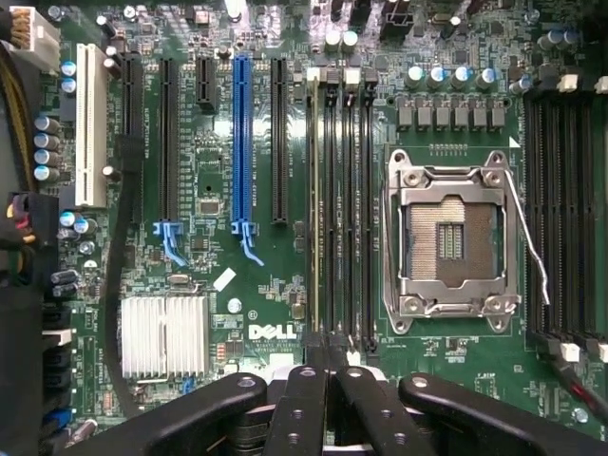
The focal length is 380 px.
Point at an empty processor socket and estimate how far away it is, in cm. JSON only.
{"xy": [451, 232], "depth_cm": 20.8}
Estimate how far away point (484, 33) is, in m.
0.213
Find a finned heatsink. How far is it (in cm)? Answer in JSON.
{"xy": [163, 333], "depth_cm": 20.0}
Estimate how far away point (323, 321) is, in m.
0.205
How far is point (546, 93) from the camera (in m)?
0.199
